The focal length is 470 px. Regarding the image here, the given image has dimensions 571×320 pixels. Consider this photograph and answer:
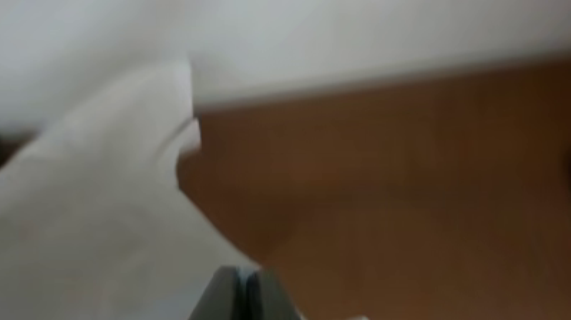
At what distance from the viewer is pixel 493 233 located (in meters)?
0.560

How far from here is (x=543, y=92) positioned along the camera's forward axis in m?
0.625

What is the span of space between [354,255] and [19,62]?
528mm

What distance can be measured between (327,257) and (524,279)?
212 mm

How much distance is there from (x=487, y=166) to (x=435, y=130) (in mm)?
76

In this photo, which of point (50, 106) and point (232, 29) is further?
point (50, 106)

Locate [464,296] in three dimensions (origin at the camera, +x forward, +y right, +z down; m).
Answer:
(0.537, 0.193, 0.148)

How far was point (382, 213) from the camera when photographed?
59.6 cm

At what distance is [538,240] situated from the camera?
1.796 feet

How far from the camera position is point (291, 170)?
648 millimetres

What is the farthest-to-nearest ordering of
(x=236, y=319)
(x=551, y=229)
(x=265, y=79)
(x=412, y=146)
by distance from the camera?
(x=265, y=79)
(x=412, y=146)
(x=551, y=229)
(x=236, y=319)

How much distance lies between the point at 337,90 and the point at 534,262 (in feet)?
1.069

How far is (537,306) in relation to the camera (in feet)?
1.706

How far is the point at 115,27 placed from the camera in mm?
569

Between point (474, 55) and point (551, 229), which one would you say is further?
point (474, 55)

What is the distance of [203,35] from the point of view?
1.937 ft

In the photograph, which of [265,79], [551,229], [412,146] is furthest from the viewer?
[265,79]

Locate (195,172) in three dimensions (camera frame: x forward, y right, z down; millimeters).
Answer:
(678, -134, 17)

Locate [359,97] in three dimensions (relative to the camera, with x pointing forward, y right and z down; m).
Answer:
(0.677, 0.106, -0.091)

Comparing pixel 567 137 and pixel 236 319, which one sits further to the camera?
pixel 567 137

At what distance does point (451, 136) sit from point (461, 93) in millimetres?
69

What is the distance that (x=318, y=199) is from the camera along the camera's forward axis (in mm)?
620
